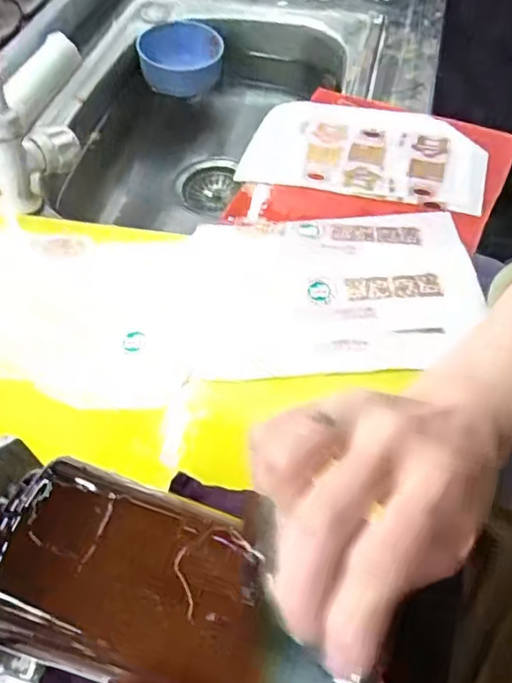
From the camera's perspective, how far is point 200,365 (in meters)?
0.418

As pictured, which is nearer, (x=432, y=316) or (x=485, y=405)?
(x=485, y=405)

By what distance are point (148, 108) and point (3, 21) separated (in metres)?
0.213

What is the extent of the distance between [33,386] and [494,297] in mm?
318

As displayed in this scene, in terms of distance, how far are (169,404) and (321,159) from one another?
0.290 m

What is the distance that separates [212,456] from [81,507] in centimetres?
15.0

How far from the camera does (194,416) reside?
1.305ft

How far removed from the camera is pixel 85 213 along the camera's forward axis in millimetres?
798

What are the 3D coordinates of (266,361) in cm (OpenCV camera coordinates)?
(0.7, 1.4, 41.7)

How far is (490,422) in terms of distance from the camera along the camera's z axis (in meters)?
0.256

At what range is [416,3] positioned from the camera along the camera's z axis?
0.764 meters

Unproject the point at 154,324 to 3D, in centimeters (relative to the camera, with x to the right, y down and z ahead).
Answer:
(-7.9, -1.3, 44.3)

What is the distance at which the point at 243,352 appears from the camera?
421mm

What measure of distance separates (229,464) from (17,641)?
17.0 cm

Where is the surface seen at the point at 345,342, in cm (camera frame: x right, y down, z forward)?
(6.6, 0.1, 42.3)

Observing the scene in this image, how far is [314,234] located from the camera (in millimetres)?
491

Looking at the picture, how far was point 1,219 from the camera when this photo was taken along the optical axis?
1.714ft

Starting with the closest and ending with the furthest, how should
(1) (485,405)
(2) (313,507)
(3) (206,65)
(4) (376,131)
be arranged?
(2) (313,507), (1) (485,405), (4) (376,131), (3) (206,65)

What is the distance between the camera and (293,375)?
411mm

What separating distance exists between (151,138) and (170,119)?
0.038m

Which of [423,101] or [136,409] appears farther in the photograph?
[423,101]

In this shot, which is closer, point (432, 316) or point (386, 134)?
point (432, 316)

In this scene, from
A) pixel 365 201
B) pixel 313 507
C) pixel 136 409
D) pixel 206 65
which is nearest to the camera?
pixel 313 507
